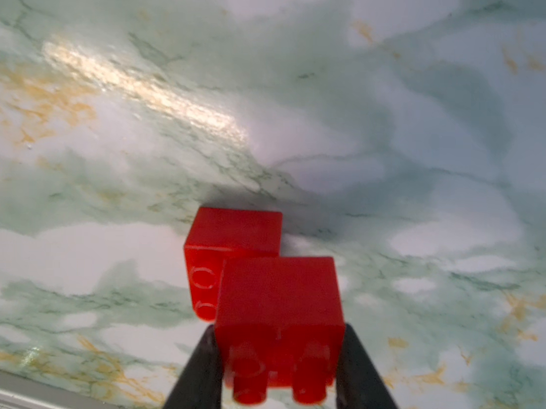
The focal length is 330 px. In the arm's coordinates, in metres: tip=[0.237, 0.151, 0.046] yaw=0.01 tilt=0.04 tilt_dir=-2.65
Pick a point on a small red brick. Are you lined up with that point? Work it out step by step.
Small red brick: pixel (280, 311)
Going straight down, the gripper lands at: (270, 344)
Gap right in the image: about 0.002 m
Gap up in the image: about 0.018 m
Image right, in the arm's axes = (cos(yaw), sin(yaw)) = (cos(0.01), sin(0.01)) = (1.000, 0.010)
Image up, in the arm's axes = (-sin(yaw), cos(yaw)) = (-0.010, 1.000)
Move = gap right * image right + gap up * image up = 0.002 * (1.000, 0.010) + 0.018 * (-0.010, 1.000) = (0.002, 0.018) m
New position = tip + move = (0.237, 0.151) + (0.002, 0.018) = (0.239, 0.169) m
Length of the move = sqrt(0.002^2 + 0.018^2) = 0.018 m
Lined up (within 0.02 m)? 0.018 < 0.02, so yes
